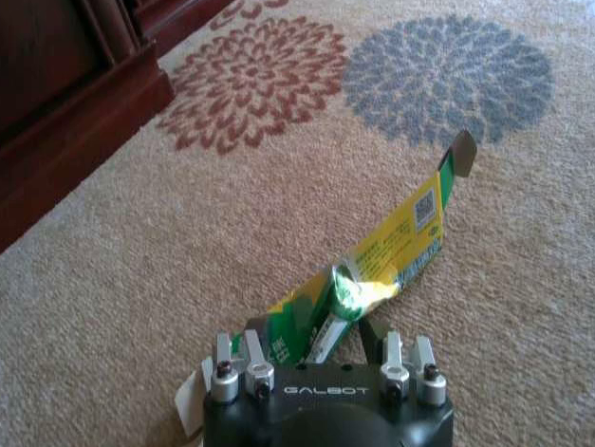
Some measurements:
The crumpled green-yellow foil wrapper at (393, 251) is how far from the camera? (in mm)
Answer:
~207mm
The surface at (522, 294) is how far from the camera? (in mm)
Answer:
~215mm
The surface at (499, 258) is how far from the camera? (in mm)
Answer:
~232mm
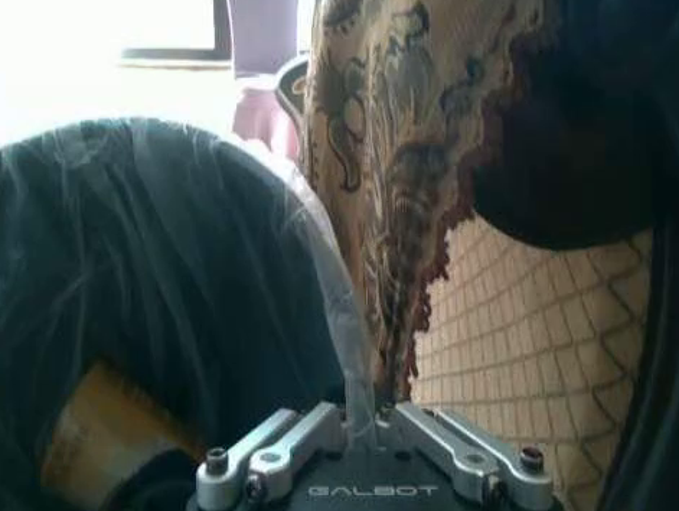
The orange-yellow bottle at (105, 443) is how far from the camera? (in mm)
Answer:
~212mm
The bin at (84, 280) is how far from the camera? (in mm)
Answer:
~222mm
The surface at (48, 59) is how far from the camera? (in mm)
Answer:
~2444mm
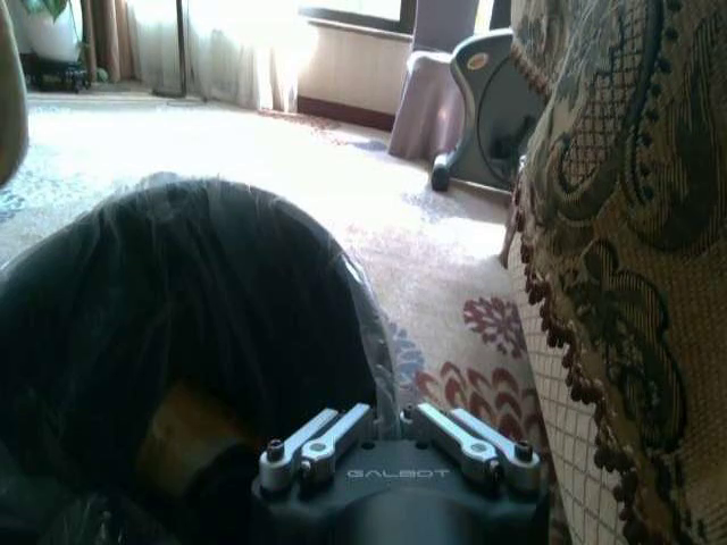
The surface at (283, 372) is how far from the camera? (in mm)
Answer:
~230mm
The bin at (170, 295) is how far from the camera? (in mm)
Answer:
~218mm
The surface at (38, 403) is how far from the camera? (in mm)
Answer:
~192mm
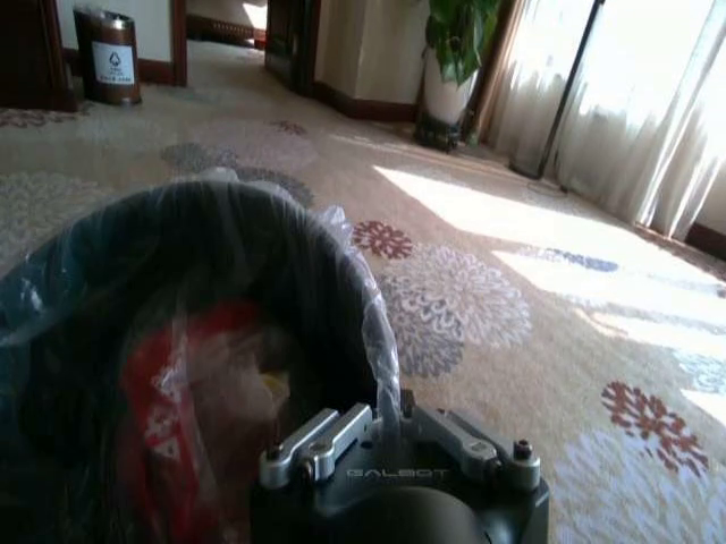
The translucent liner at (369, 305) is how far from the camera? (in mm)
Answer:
~194mm
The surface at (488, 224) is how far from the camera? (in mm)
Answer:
~1541mm
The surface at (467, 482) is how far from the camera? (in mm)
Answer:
~123mm
